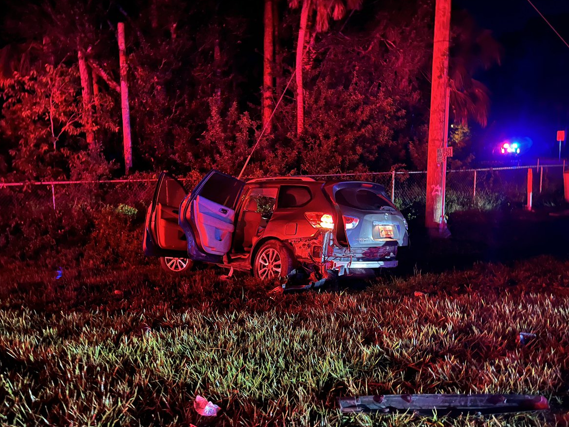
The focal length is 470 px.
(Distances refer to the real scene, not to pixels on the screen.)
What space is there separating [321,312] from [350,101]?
11388 mm

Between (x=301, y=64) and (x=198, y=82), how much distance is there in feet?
13.7

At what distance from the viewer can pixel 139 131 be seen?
1687 centimetres

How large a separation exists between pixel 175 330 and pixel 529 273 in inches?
223

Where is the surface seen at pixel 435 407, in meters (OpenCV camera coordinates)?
(1.03, 1.33, 3.23)

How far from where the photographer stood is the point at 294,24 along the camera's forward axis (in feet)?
58.7

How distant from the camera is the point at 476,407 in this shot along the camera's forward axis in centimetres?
324

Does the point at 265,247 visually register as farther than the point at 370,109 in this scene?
No

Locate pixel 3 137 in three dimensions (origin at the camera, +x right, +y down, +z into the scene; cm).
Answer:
(-996, -269, 1672)

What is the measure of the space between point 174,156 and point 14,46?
695 centimetres

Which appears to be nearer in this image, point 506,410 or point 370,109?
point 506,410

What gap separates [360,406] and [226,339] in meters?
1.61

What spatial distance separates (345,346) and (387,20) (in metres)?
15.8

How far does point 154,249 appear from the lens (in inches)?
292

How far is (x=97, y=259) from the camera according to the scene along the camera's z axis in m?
9.07

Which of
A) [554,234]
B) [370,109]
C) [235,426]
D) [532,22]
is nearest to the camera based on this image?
[235,426]

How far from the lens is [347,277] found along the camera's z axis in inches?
305

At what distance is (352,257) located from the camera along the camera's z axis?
664 cm

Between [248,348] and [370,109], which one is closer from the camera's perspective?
[248,348]

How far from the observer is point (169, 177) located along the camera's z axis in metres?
8.27

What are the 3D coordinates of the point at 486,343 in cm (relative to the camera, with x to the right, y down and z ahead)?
(185, 119, 433)

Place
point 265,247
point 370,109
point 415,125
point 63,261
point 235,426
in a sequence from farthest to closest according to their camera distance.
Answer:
1. point 415,125
2. point 370,109
3. point 63,261
4. point 265,247
5. point 235,426

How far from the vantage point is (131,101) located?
16539mm
